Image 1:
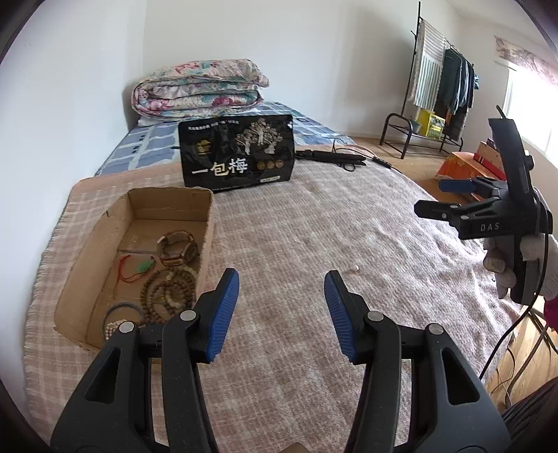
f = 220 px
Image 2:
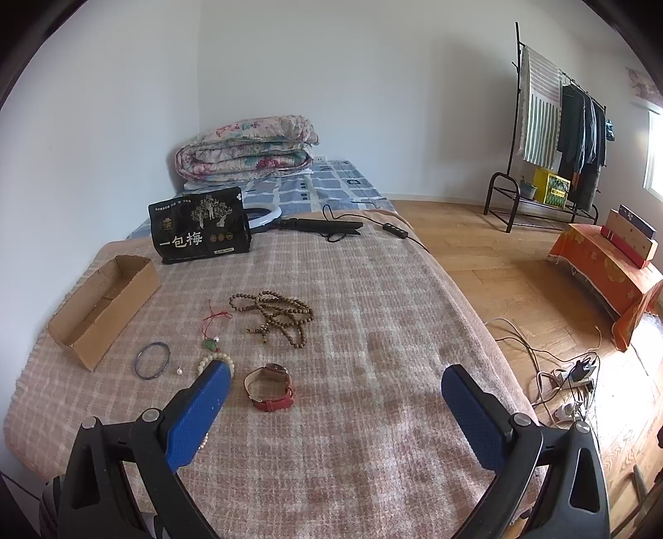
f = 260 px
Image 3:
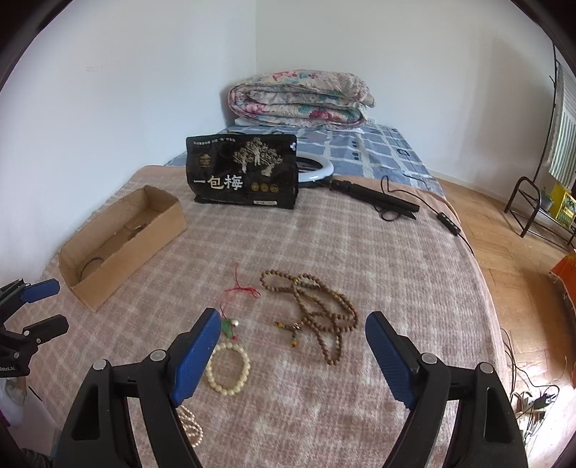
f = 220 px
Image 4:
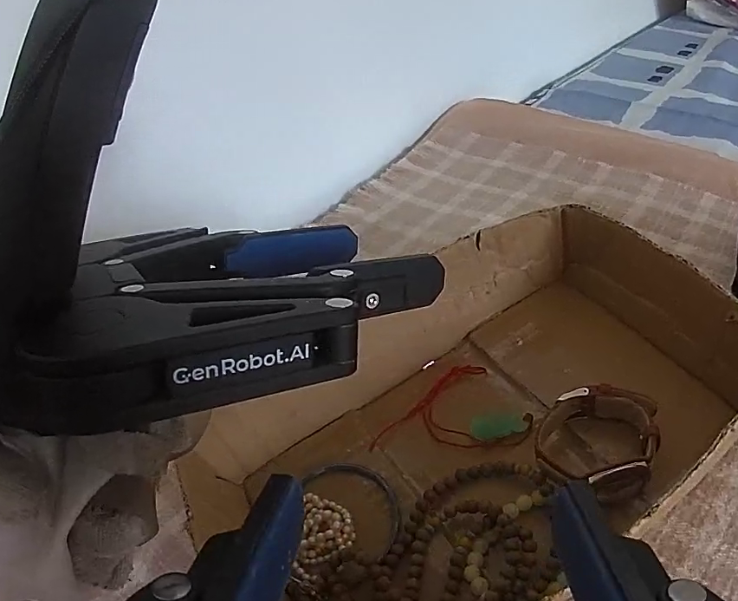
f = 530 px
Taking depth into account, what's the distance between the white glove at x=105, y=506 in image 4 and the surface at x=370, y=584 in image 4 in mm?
About 132 mm.

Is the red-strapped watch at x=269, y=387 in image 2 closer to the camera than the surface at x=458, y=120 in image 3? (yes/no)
Yes.

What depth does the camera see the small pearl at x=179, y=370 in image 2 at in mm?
About 294 mm.

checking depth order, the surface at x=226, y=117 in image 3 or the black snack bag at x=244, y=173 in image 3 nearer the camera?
The black snack bag at x=244, y=173 in image 3.

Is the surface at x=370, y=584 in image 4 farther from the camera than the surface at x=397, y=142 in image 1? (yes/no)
No.

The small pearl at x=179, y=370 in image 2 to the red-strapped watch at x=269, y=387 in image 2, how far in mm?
About 135 mm.

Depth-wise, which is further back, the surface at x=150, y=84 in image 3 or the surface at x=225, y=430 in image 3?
The surface at x=150, y=84 in image 3.

